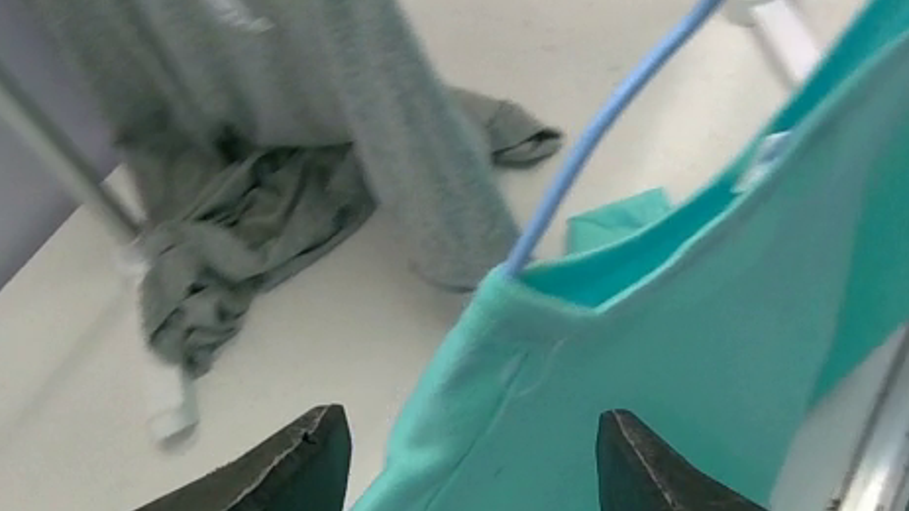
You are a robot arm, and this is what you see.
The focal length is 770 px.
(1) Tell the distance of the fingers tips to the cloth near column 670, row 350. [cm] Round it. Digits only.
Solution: 9
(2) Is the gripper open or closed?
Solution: It's open
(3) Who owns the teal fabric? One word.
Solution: Unknown
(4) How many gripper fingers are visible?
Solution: Two gripper fingers
